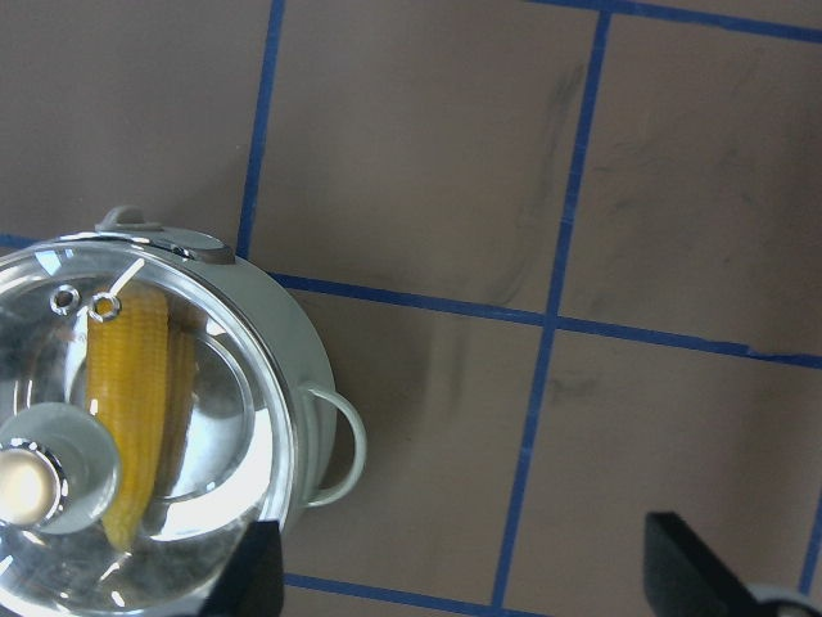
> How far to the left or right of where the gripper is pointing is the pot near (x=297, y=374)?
Left 8.3 cm
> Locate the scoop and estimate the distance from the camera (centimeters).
Can't see any scoop
